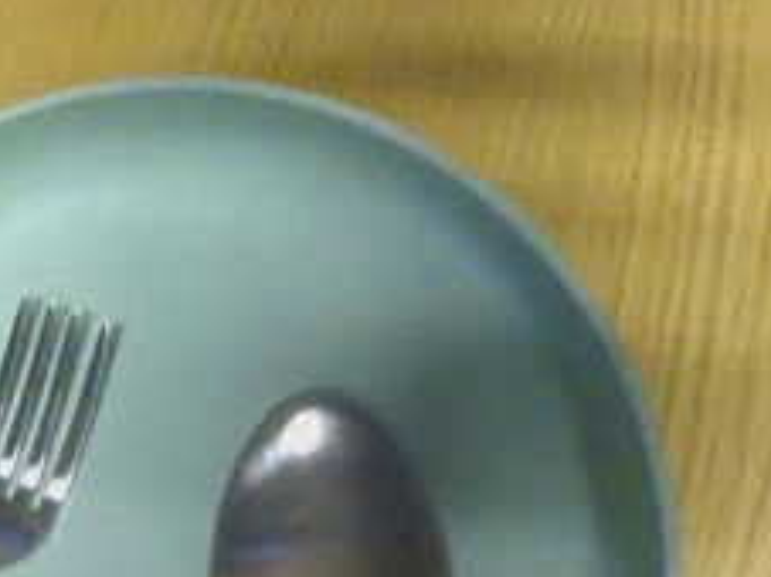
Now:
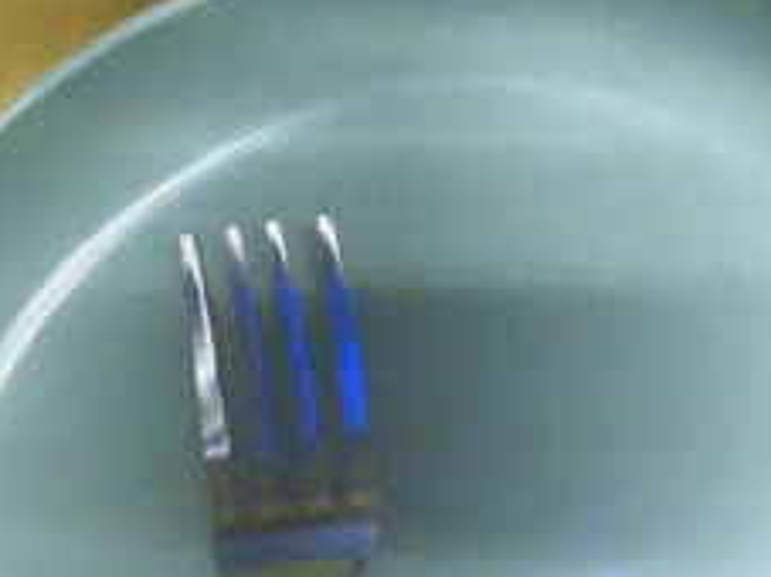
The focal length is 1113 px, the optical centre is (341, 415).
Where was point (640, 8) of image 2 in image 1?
[289, 136]
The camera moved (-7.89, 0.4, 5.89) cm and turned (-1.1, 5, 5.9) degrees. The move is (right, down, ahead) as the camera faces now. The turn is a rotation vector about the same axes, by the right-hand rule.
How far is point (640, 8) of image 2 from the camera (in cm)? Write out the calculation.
In image 1: (289, 136)
Lens distortion: too large to triangulate
Depth ≈ 14.9 cm
